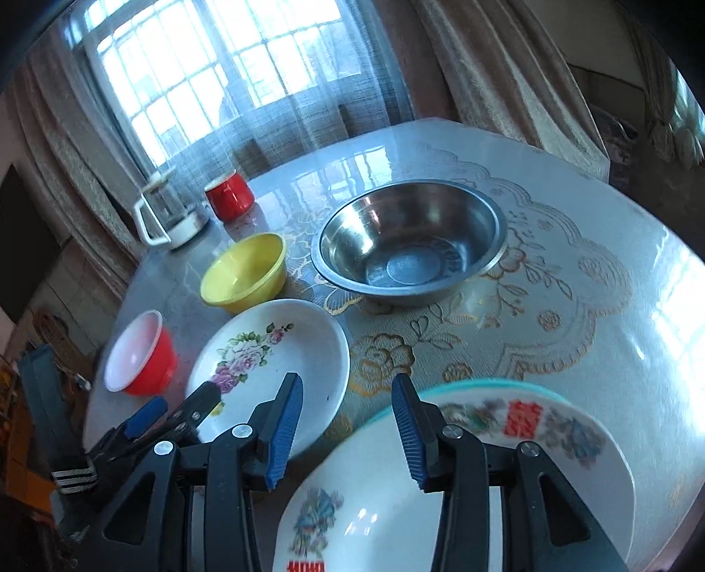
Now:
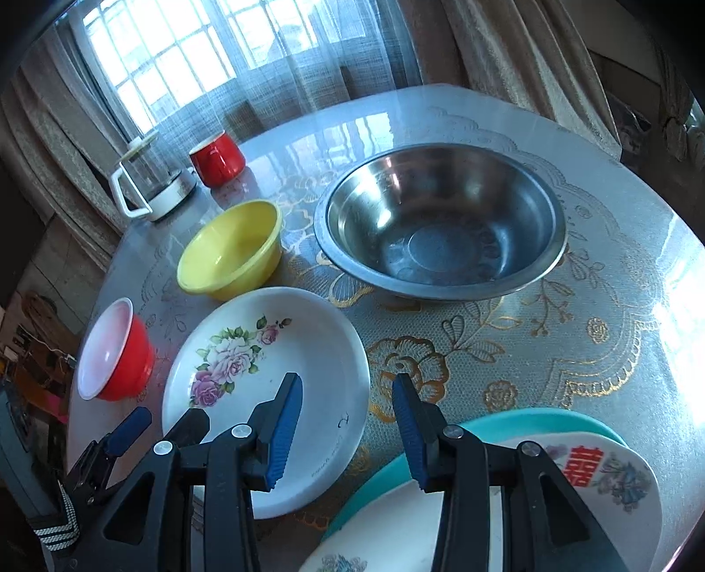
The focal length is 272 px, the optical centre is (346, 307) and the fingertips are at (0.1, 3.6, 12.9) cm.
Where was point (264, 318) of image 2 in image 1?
[272, 324]
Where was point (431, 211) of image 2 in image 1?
[406, 238]
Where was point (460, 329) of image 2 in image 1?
[425, 326]
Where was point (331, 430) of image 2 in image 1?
[318, 403]
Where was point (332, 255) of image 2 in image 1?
[323, 272]
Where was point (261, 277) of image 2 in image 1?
[270, 294]
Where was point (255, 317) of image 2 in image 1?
[265, 323]
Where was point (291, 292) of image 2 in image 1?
[294, 302]
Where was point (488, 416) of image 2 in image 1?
[442, 385]
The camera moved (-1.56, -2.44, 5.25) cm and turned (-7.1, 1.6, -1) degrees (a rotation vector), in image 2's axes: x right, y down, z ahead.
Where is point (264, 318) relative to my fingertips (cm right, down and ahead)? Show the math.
Same point in image 1: (272, 324)
Lens distortion: small
With the camera's turn undone = (272, 324) rotated by (7.1, -1.6, 1) degrees = (264, 289)
Parallax in y = 289 - 318 = -29 px
Pixels from centre = 289 - 307 = -18 px
Depth = (focal length × move down - pixels from centre × move ahead) / parallax = (272 × (-2.44) - (-18) × 5.25) / (-29) = (-663.68 - (-94.5)) / (-29) = -569.18 / (-29) = 19.6 cm
Right of the camera ≈ -6.2 cm
Down from the camera ≈ 0.9 cm
From the fingertips = (right, down, depth) - fingertips = (-6.2, 0.9, 19.6) - (0.1, 3.6, 12.9) = (-6.3, -2.7, 6.7) cm
Between the fingers? no
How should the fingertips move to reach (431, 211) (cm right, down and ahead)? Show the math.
Same point in image 1: (406, 238)
Lens distortion: too large to triangulate
Estimated depth ≈ 22.1 cm
Right of the camera ≈ 7.5 cm
Down from the camera ≈ -8.5 cm
From the fingertips = (right, down, depth) - fingertips = (7.5, -8.5, 22.1) - (0.1, 3.6, 12.9) = (7.4, -12.1, 9.2) cm
Between the fingers? no
